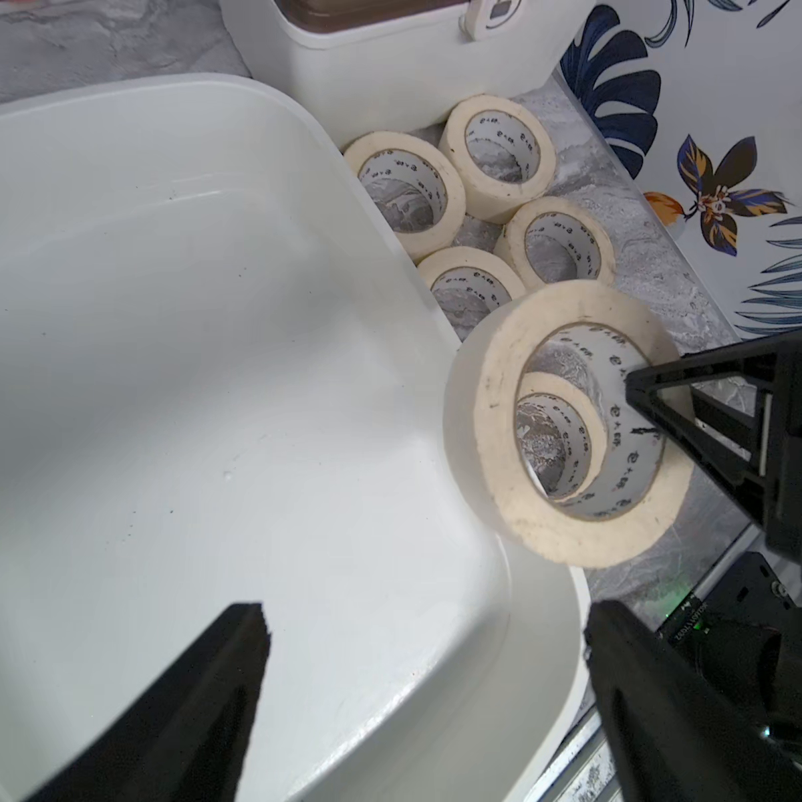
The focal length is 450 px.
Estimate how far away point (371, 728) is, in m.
0.302
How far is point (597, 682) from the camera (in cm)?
9.4
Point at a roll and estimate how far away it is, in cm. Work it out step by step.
Pixel: (487, 118)
Opposite edges: (474, 96), (521, 204)
Size in the image = √((521 - 474)² + (204 - 96)²) = 118 px
Real size ≈ 11.7 cm
Distance = focal length · real size / size in the image = 450 · 11.7 / 118 = 44.6 cm
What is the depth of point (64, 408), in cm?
30.6
